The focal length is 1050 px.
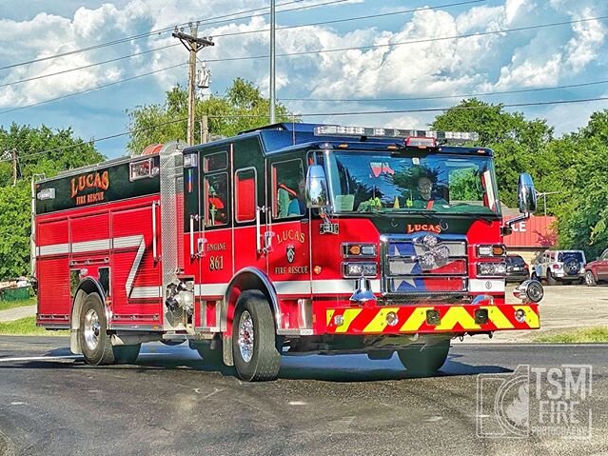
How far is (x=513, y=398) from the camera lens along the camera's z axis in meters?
10.1

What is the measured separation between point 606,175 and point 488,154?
45.0 metres

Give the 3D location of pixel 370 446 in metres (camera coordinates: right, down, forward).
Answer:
(0.51, 1.68, 8.08)

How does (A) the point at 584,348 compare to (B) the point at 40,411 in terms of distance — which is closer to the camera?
(B) the point at 40,411

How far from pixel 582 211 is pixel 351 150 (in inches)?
1918

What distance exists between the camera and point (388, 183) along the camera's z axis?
39.4 ft

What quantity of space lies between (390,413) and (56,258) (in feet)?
30.5

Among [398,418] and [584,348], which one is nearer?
[398,418]

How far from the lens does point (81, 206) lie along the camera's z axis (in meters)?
16.8

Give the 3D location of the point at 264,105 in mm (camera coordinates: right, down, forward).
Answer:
(-2833, -8915, 76311)

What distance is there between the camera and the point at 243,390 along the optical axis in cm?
1179

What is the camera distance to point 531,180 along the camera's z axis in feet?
41.6

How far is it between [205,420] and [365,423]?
1579 millimetres

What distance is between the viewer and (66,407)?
11.1m

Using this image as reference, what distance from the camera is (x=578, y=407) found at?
951 cm

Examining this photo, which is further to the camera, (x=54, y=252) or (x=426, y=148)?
(x=54, y=252)

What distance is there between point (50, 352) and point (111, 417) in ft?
34.1

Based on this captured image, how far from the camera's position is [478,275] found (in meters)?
12.2

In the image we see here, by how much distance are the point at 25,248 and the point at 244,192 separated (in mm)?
55789

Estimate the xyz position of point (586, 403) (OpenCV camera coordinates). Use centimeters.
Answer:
(263, 163, 978)

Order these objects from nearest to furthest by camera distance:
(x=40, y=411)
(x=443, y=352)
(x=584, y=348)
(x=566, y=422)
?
(x=566, y=422) → (x=40, y=411) → (x=443, y=352) → (x=584, y=348)

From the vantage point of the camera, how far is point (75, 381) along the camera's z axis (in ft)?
45.0

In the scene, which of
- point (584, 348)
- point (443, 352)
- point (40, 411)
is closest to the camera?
point (40, 411)
